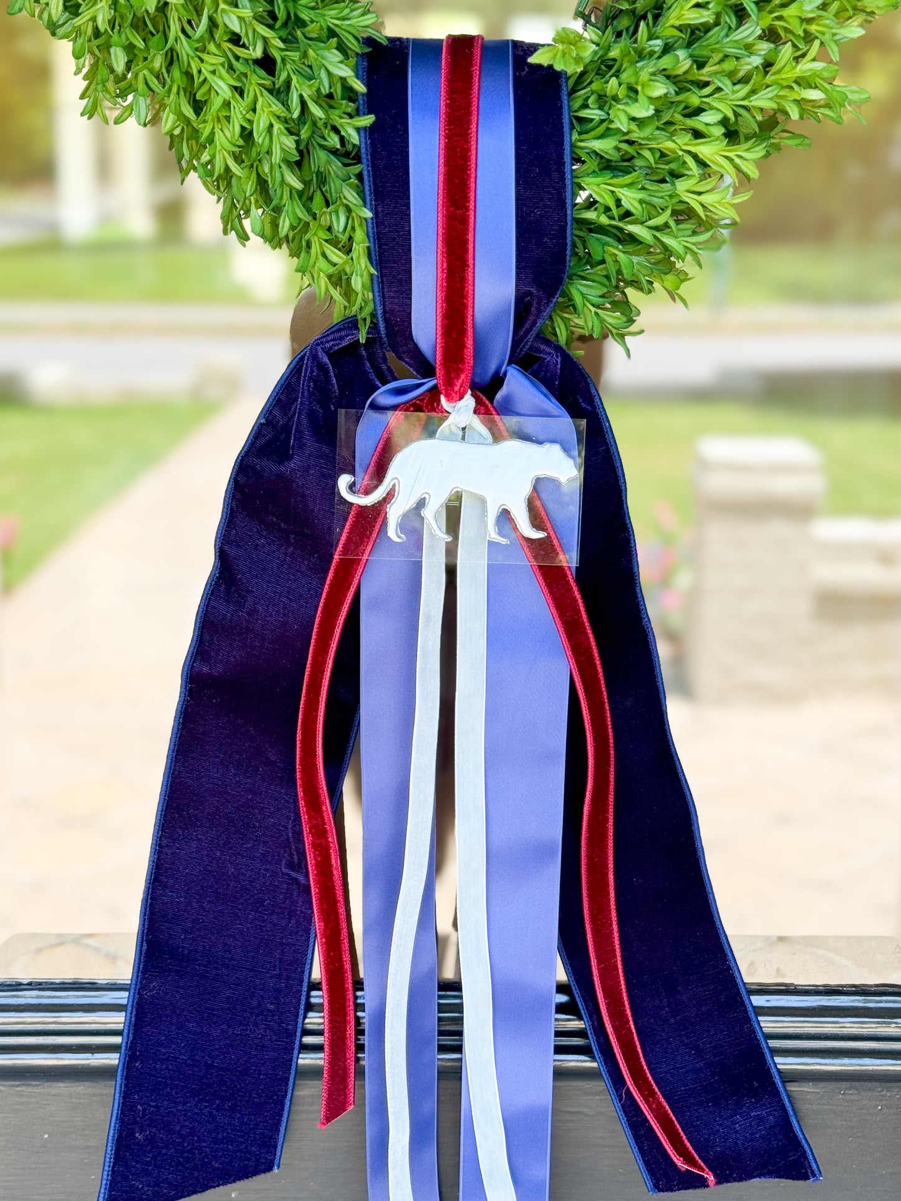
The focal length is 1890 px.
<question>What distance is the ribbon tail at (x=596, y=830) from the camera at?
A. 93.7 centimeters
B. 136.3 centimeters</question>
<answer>A.</answer>
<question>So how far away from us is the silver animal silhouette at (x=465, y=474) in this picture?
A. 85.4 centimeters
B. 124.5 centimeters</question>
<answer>A.</answer>
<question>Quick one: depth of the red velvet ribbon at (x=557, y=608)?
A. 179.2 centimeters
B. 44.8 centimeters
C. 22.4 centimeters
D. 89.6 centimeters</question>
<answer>D.</answer>
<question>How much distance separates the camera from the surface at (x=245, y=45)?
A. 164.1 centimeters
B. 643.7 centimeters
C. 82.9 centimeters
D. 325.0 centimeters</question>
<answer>C.</answer>
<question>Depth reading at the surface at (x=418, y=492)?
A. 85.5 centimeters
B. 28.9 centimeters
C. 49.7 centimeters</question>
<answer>A.</answer>
